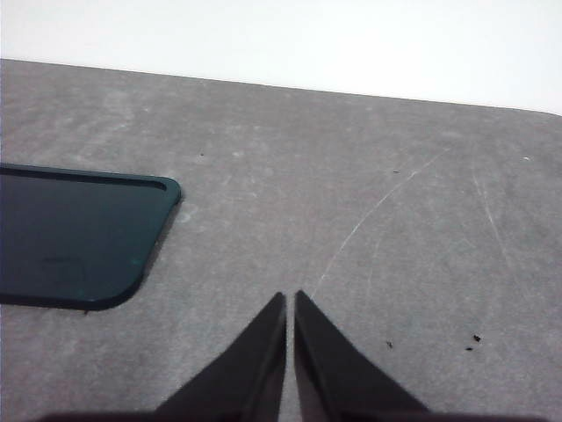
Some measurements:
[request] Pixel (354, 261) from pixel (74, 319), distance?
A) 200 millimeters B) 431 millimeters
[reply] A)
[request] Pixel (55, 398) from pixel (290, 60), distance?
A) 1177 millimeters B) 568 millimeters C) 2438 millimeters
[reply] B)
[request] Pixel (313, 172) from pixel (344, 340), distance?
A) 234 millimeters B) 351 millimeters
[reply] B)
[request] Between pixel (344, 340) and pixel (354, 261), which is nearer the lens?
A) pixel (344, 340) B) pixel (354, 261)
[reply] A)
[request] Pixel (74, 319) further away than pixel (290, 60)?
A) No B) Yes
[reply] A)
